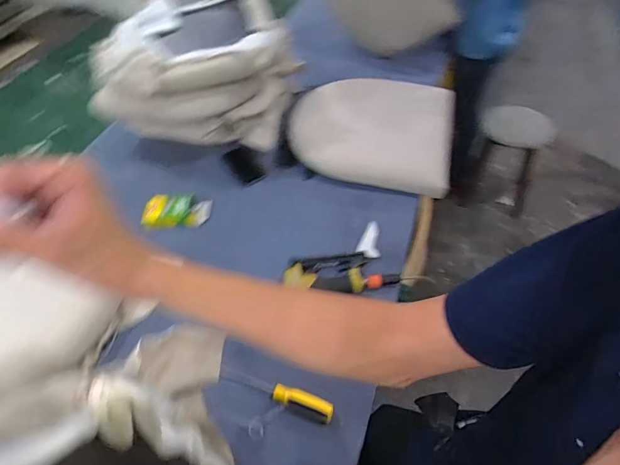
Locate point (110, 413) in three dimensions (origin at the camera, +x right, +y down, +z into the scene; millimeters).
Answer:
(-244, 222, 491)

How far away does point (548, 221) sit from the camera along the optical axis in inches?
69.33

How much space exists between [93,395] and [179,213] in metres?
0.601

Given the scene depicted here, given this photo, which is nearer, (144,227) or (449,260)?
(144,227)

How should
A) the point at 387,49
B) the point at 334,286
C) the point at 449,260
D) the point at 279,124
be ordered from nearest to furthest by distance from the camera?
the point at 334,286 → the point at 279,124 → the point at 387,49 → the point at 449,260

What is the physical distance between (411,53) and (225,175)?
87.2 centimetres

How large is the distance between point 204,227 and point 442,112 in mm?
823

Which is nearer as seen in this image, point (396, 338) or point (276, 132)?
point (396, 338)

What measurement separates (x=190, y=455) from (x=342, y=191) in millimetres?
684

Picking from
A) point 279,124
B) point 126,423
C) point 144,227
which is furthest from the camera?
point 279,124

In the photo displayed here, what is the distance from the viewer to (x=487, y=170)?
2.099 metres

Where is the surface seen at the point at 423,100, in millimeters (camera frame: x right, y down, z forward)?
(355, -413, 1255)

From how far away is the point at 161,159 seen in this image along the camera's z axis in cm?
126.4

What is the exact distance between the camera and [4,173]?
24.5 cm

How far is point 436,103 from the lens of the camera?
4.137ft

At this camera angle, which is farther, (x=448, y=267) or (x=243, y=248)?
(x=448, y=267)

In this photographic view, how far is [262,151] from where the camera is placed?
46.93 inches

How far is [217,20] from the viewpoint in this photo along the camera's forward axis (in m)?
1.260

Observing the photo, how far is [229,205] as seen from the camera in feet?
3.536

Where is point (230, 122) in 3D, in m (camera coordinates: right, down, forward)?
(-0.221, -0.306, 1.116)

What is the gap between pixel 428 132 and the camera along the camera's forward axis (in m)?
1.301

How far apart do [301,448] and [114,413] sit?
35.4cm

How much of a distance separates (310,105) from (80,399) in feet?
3.065
